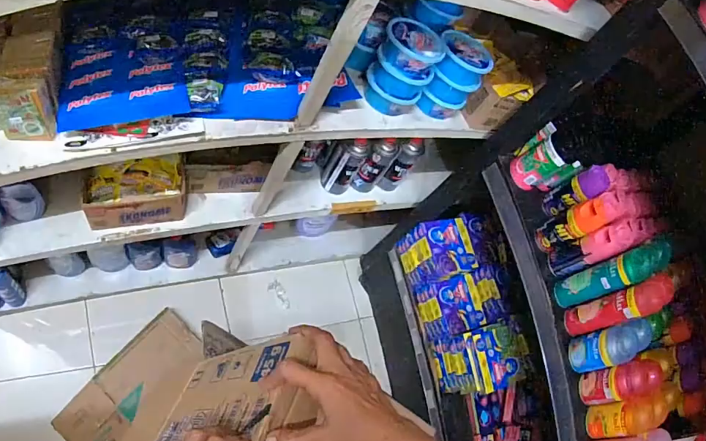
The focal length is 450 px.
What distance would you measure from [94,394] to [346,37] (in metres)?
1.083

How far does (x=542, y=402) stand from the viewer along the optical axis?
43.17 inches

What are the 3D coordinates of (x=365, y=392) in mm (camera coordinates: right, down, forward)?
(14, 146, 369)

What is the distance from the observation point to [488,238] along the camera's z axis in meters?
1.195

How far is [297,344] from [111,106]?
44.8 centimetres

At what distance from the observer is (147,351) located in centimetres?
110.9

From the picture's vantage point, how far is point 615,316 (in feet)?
2.219

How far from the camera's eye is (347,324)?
4.588 feet

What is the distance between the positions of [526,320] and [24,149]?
1.161 m

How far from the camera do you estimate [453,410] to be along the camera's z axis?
1.113 metres

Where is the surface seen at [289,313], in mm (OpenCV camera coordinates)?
(-193, 282, 1345)

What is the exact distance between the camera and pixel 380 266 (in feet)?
4.684

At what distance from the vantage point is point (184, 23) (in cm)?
65.8

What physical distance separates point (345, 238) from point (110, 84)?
3.204ft

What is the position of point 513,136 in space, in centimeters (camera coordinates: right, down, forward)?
(43.4, -23.3, 114.8)

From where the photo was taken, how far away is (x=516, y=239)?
841 mm

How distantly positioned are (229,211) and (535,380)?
36.15 inches

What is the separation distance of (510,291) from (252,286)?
0.759 m
